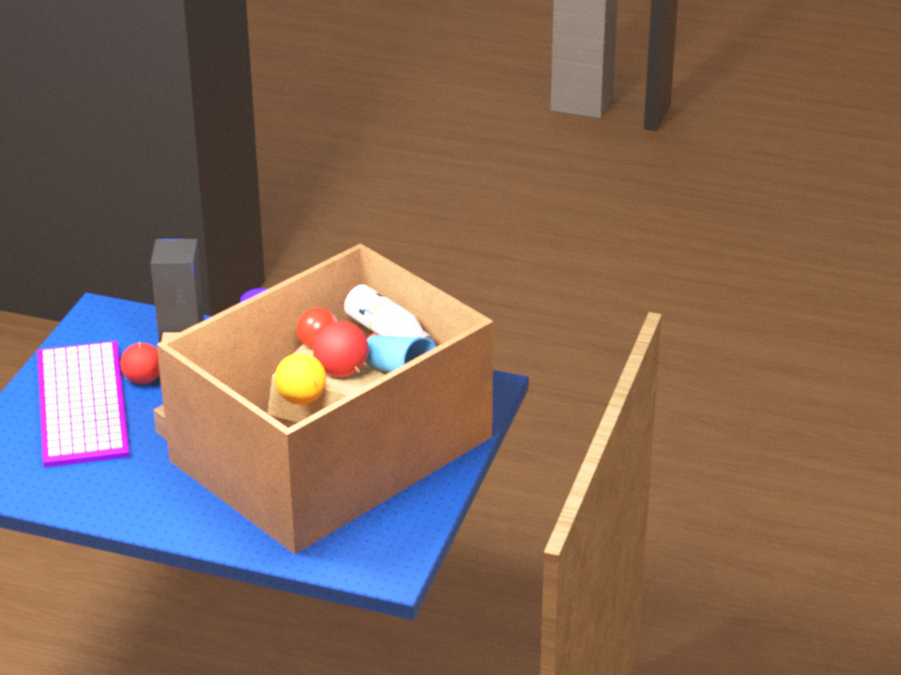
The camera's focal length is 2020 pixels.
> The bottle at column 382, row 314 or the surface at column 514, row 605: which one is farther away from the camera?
the surface at column 514, row 605
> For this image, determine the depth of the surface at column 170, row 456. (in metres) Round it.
3.1 metres
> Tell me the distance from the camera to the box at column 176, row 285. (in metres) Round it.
3.2 metres
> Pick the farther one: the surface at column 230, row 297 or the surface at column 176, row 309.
the surface at column 230, row 297
